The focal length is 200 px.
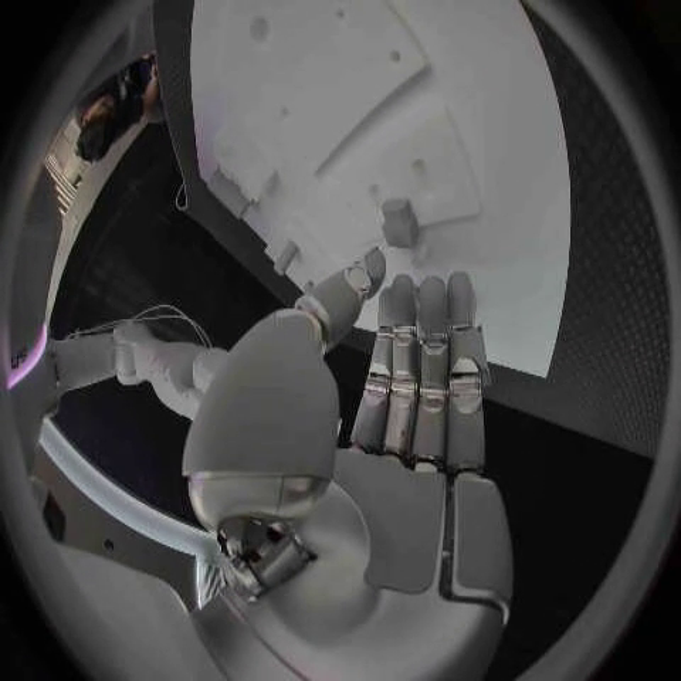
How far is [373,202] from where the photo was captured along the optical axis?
0.122m

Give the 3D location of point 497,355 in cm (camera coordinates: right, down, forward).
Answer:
(16.3, 1.3, 16.6)

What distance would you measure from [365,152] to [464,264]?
3.61 inches

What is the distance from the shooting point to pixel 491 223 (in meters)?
0.084

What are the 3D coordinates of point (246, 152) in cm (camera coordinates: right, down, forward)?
(-8.9, -13.8, 13.1)

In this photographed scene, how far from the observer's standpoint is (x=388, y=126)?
3.05 inches

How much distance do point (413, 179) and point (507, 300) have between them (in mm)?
100

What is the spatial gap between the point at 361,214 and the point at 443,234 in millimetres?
64

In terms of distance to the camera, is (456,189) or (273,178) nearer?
(456,189)

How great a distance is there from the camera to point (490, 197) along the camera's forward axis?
0.243 feet

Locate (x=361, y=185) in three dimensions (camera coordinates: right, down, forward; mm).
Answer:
(12, -86, 117)

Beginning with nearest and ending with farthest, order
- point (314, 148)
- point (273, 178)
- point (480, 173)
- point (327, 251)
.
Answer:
1. point (480, 173)
2. point (314, 148)
3. point (273, 178)
4. point (327, 251)

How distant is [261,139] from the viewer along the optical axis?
12.1 cm

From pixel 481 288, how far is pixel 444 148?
0.091 m

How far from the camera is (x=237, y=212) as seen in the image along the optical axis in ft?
0.636

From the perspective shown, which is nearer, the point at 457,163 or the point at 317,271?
the point at 457,163

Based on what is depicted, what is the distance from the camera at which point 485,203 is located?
0.078 metres

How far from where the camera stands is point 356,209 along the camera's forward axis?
0.138 m

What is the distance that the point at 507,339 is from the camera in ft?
0.463

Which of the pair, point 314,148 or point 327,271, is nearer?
point 314,148

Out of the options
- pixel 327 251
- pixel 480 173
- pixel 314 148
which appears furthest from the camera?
pixel 327 251

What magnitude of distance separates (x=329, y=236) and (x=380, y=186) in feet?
0.290
